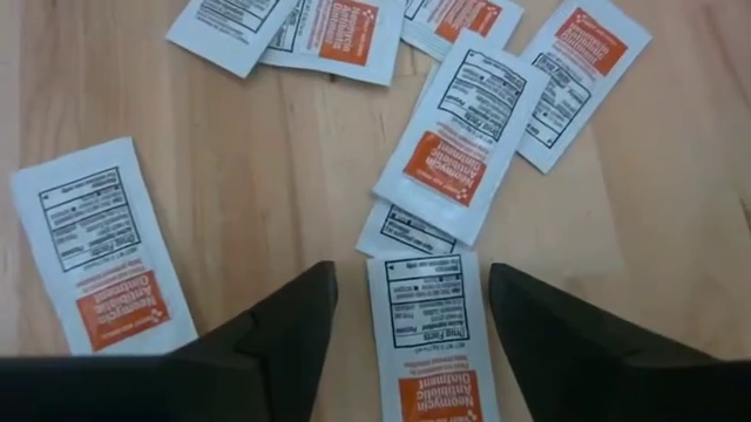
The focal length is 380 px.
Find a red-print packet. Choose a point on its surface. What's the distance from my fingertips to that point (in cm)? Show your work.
Where the fingertips would meet: pixel (412, 276), depth ≈ 10.9 cm
Red-print packet: pixel (426, 294), depth ≈ 9.8 cm
Ahead = object depth − fingertip depth = 9.8 − 10.9 = -1.1 cm
Right of the fingertips ≈ 0.3 cm
Down from the fingertips ≈ 0.3 cm
Total distance = √(ahead² + right² + down²) = √((-1.1)² + 0.3² + 0.3²) = 1.2 cm
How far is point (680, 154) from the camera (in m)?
0.108
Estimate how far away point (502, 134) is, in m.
0.104
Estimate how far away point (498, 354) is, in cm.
9.8
